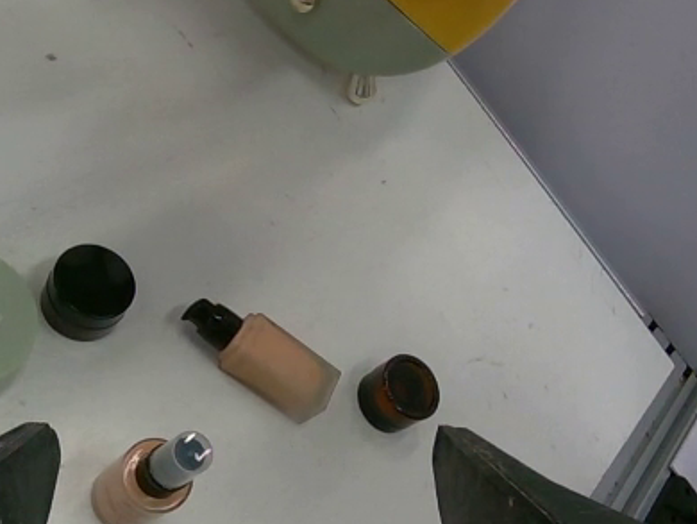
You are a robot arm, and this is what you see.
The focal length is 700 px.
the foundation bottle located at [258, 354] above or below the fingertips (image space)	above
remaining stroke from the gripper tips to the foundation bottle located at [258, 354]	184 mm
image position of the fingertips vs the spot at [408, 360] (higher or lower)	lower
